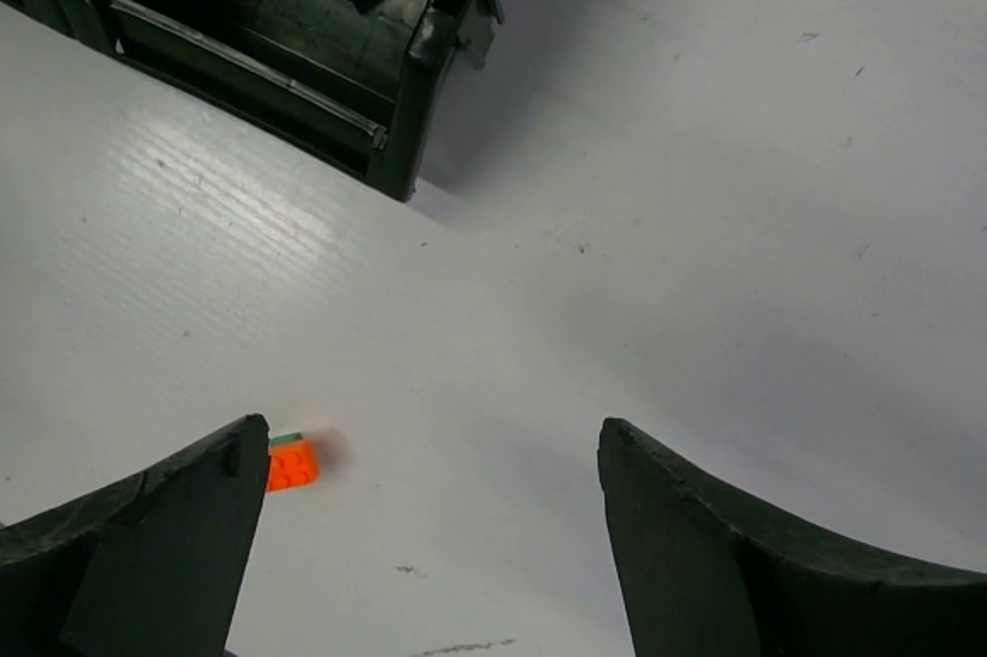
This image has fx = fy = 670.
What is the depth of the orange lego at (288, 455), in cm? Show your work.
Physical span ≈ 2.0 cm
Edge pixels: (285, 437), (294, 486)
Apparent span = √((294 - 285)² + (486 - 437)²) = 50 px
Depth = focal length · physical span / apparent span = 670 · 2.0 / 50 = 26.8 cm
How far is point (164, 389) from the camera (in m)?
0.28
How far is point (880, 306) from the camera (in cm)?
23.7
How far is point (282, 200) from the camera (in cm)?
25.4
